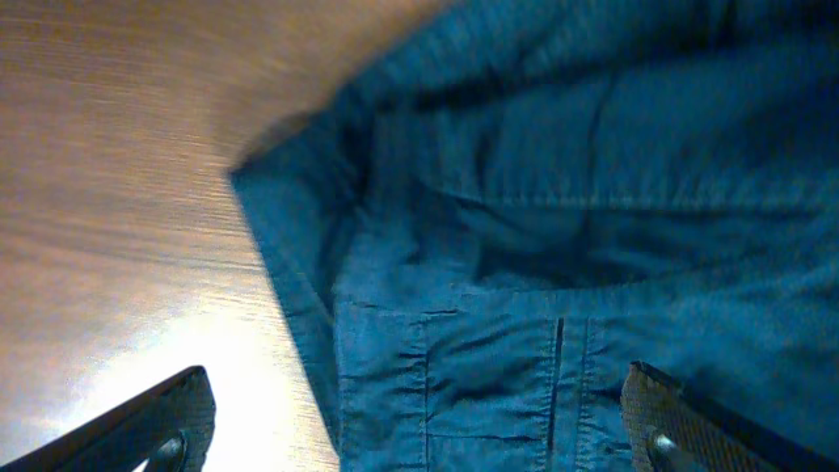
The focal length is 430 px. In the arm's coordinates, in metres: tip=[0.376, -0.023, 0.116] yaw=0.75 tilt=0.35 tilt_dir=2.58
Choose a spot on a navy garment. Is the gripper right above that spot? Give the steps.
Navy garment: pixel (543, 214)
Going straight down, the gripper lands at: (439, 281)
Offset right in the picture ≈ 0.048 m
Offset up in the picture ≈ 0.032 m
Picture right, in the arm's axes = (cos(yaw), sin(yaw)) = (cos(0.75), sin(0.75)) = (0.732, 0.682)
Picture up, in the arm's axes = (-sin(yaw), cos(yaw)) = (-0.682, 0.732)
Move = offset right × picture right + offset up × picture up = 0.048 × (0.732, 0.682) + 0.032 × (-0.682, 0.732) = (0.013, 0.056) m
Target = tip + move = (0.376, -0.023) + (0.013, 0.056) = (0.389, 0.033) m
Distance to move = √(0.013² + 0.056²) = 0.057 m
Lined up (within 0.02 m)? 0.057 ≥ 0.02, so no
